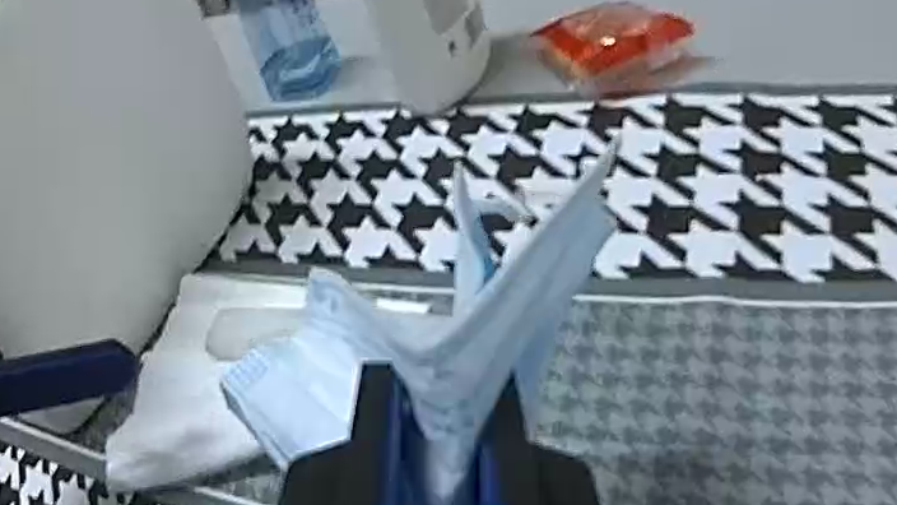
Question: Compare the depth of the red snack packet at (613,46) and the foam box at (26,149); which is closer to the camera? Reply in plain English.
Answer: From the camera's viewpoint, the closer of the red snack packet at (613,46) and the foam box at (26,149) is the foam box.

